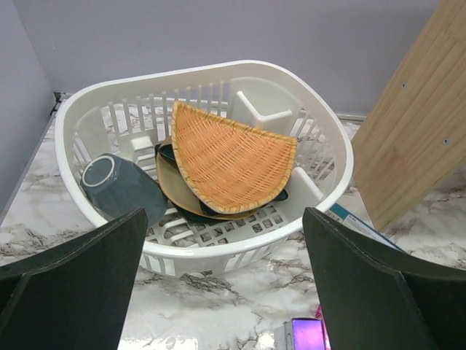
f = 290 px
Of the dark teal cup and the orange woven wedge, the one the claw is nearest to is the dark teal cup.
